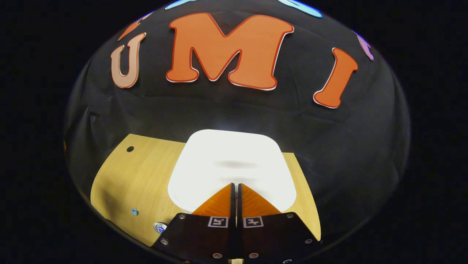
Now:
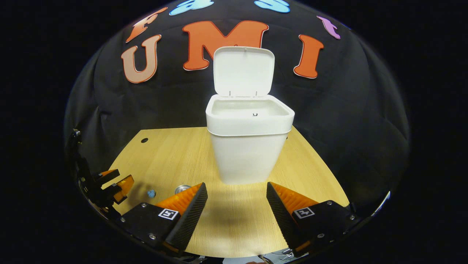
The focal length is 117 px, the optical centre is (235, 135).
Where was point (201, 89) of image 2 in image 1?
[188, 105]
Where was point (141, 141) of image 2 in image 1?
[126, 150]
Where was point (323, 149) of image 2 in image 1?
[319, 181]
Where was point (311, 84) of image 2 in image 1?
[328, 114]
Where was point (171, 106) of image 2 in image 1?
[156, 118]
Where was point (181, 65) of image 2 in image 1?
[164, 73]
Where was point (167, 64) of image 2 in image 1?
[150, 70]
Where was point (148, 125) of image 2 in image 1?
[135, 132]
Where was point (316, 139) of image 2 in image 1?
[314, 171]
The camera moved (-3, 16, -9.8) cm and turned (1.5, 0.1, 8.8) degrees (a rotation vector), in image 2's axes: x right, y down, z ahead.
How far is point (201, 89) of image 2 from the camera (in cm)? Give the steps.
In image 1: (188, 105)
Lens distortion: too large to triangulate
Depth by eye ≈ 50.3 cm
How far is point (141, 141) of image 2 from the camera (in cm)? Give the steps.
In image 1: (126, 150)
Lens distortion: too large to triangulate
Depth by eye ≈ 55.0 cm
